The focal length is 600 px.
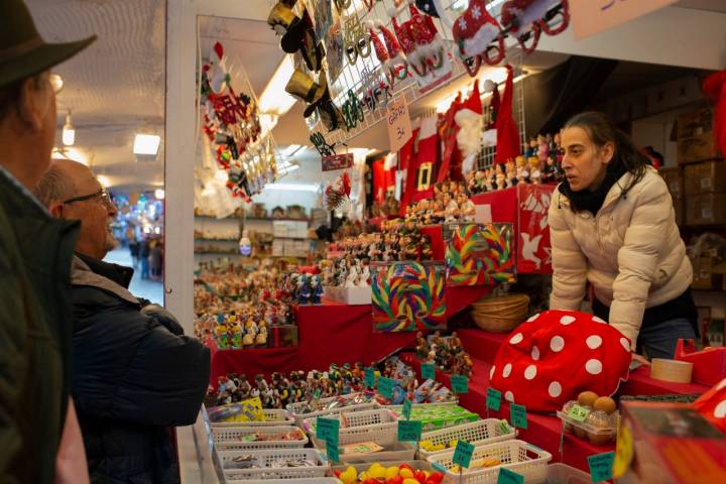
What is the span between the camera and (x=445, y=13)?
1.68 m

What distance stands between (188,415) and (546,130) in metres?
4.06

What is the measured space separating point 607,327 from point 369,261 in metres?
1.71

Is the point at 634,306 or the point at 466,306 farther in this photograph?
the point at 466,306

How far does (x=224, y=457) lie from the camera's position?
7.05 feet

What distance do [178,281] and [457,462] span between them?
147 cm

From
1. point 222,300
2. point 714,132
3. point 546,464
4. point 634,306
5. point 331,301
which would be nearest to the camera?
point 546,464

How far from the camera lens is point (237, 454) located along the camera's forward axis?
217 centimetres

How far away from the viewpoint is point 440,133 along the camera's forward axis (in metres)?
5.72

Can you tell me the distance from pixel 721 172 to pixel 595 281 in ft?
9.22

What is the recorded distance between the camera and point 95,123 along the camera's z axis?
4.99 metres

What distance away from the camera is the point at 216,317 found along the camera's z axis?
11.4ft

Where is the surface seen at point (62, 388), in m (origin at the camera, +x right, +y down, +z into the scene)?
(-0.37, 0.18, 0.73)

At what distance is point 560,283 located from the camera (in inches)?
110

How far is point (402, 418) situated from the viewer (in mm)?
2479

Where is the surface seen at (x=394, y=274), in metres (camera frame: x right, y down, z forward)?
(0.17, 0.18, 3.21)

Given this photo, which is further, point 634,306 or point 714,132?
point 714,132

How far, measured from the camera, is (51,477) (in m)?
0.70

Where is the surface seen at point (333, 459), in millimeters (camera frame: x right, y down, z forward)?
(-103, 754, 2084)

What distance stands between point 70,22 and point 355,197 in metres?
1.74

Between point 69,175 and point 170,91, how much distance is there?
3.50 ft

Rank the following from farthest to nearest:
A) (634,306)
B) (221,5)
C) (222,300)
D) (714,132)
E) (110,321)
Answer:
(222,300), (714,132), (221,5), (634,306), (110,321)
